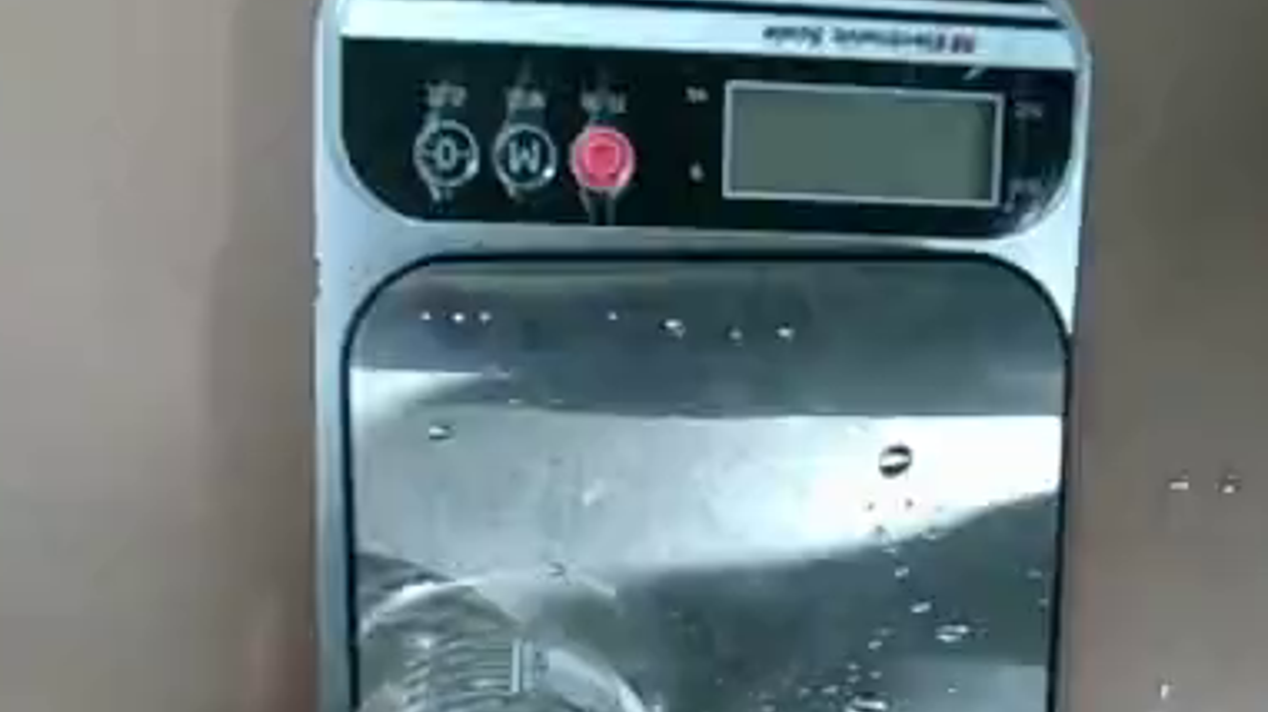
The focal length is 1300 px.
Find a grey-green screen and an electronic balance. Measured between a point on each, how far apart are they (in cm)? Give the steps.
Grey-green screen: pixel (863, 141), depth ≈ 24.4 cm
Electronic balance: pixel (900, 580), depth ≈ 24.4 cm
Gap in the image plane ≈ 8.4 cm
Depth gap = 24.4 − 24.4 = 0.0 cm
Distance = √(gap in the image plane² + depth gap²) = √(8.4² + 0.0²) = 8.4 cm
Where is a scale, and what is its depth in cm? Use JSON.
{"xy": [697, 484], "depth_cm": 24.0}
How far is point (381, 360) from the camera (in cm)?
23.5
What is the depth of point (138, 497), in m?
0.263
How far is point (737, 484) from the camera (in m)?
0.240
